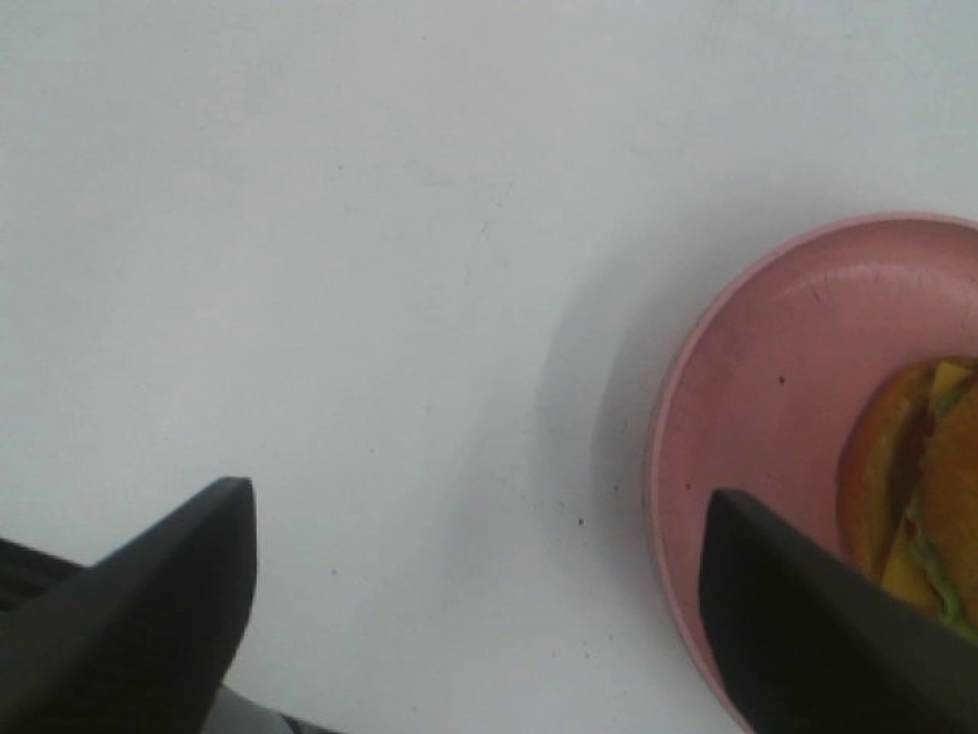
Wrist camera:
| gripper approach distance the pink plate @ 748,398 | 151 mm |
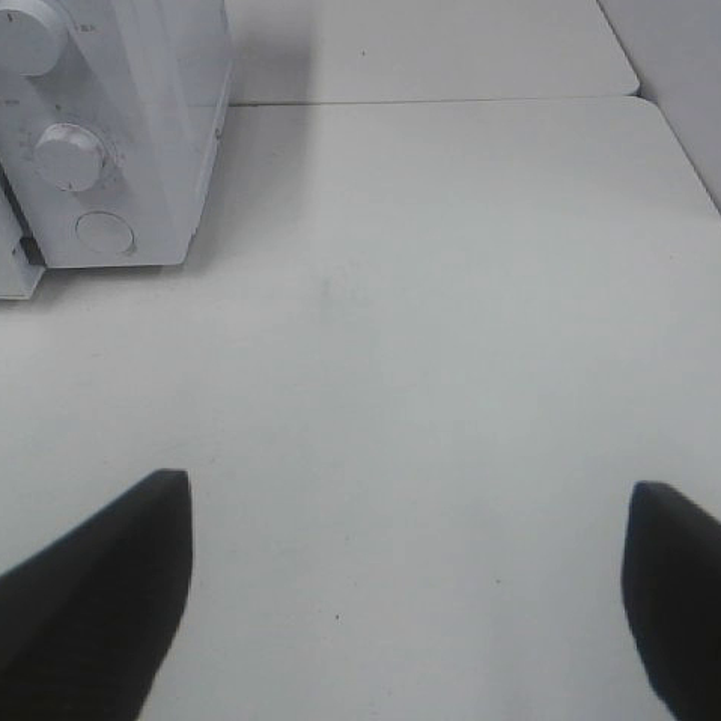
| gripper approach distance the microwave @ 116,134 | 362 mm |
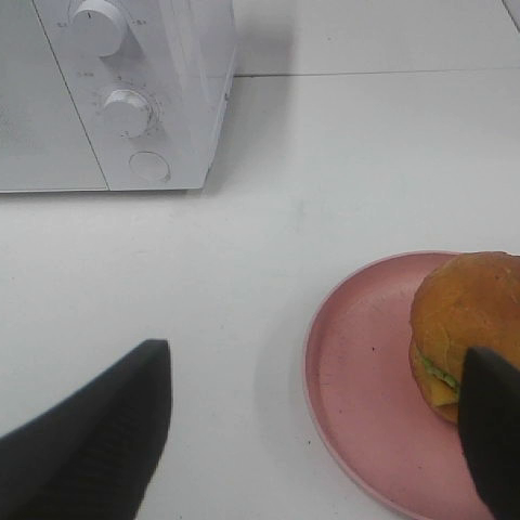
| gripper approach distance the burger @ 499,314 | 153 mm |
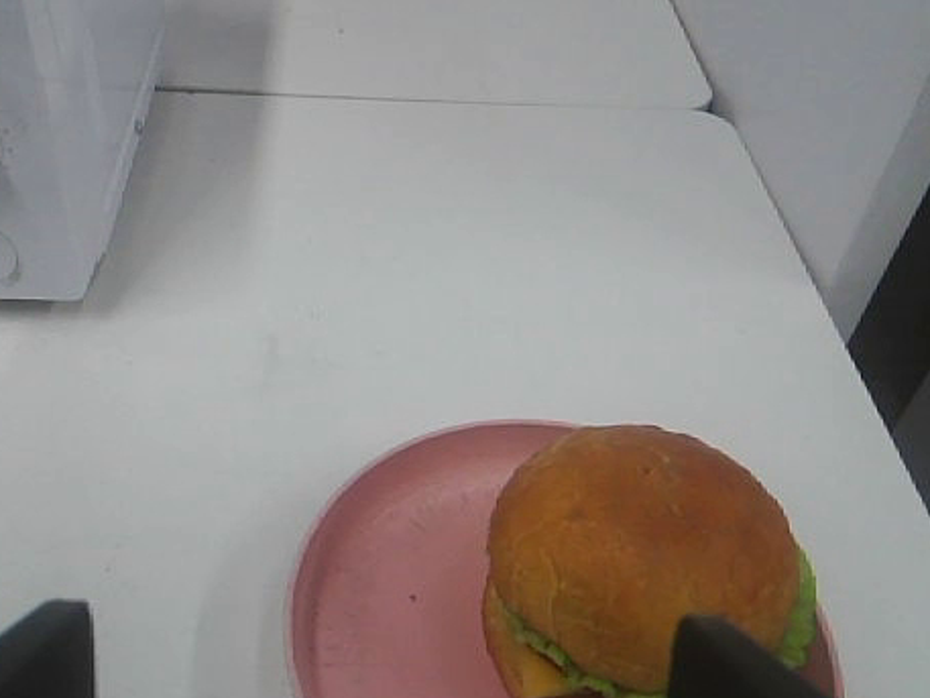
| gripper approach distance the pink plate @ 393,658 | 227 mm |
